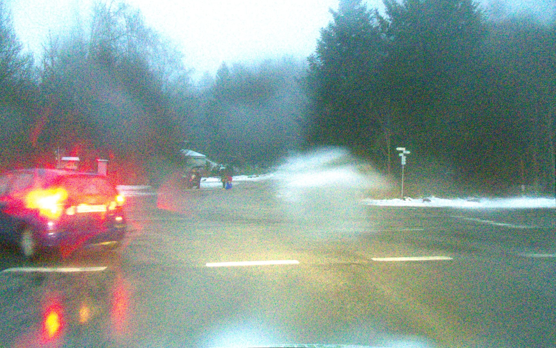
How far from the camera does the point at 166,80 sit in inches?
1737

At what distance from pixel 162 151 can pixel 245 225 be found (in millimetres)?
34525

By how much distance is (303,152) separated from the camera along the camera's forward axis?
43238 millimetres

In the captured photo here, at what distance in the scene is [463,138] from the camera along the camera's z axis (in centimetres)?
3579

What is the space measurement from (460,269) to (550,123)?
2905 cm

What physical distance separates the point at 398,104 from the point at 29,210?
33424 millimetres

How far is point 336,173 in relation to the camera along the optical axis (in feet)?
134

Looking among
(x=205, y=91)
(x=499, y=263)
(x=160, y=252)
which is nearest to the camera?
(x=499, y=263)

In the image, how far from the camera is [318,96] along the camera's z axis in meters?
42.0

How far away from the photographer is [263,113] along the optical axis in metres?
71.7

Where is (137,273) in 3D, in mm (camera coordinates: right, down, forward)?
(-2160, 1445, 6959)

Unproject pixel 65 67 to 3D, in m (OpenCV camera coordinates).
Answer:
(-20.28, -9.26, 43.77)

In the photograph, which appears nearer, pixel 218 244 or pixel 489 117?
pixel 218 244

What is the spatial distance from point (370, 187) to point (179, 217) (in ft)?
50.6

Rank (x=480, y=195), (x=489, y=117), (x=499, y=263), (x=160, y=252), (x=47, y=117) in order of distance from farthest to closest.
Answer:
(x=489, y=117) → (x=47, y=117) → (x=480, y=195) → (x=160, y=252) → (x=499, y=263)

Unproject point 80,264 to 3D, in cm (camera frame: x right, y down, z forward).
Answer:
(-317, 140, 735)

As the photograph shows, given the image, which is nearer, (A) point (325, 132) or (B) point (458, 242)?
(B) point (458, 242)

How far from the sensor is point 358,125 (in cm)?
3971

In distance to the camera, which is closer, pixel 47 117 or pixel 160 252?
pixel 160 252

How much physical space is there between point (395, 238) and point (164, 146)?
123 ft

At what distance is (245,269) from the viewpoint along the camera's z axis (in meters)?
7.52

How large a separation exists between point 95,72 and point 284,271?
108 ft

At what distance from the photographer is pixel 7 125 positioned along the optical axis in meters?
27.3
